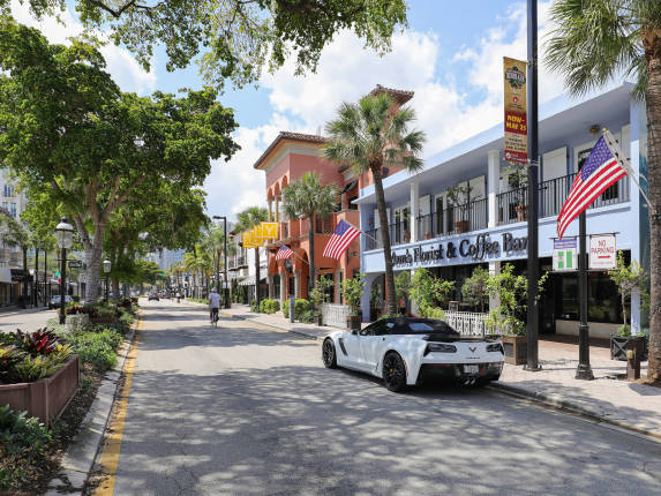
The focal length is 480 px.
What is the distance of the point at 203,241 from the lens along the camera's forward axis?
223ft

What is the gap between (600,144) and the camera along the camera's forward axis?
9726 mm

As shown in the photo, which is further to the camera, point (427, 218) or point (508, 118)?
point (427, 218)

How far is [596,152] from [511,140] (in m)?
1.69

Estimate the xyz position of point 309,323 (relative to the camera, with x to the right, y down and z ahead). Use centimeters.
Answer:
(-107, 391, 2476)

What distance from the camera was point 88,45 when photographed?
1591 cm

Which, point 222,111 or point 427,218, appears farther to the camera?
point 427,218

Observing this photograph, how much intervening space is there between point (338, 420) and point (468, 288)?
9.32 metres

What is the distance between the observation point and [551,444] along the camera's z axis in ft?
18.4

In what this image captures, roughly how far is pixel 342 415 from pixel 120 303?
29095 mm

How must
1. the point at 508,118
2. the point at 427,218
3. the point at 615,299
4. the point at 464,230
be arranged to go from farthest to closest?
the point at 427,218
the point at 464,230
the point at 615,299
the point at 508,118

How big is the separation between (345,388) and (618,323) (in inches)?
457

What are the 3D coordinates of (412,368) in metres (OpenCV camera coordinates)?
(1.39, 2.05, 8.11)

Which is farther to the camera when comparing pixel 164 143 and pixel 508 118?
pixel 164 143

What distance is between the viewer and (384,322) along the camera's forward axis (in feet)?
31.7

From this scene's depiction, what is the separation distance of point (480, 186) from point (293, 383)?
13858mm

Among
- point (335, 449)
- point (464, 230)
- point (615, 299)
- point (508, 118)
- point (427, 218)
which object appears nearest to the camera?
point (335, 449)

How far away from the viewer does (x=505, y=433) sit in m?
6.04

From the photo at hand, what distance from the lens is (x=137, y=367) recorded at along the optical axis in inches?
451

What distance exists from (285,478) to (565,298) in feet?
54.1

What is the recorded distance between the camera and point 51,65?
49.2ft

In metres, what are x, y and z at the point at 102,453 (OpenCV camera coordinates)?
(-2.50, 2.26, 5.26)

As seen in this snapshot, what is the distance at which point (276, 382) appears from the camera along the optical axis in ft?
30.6
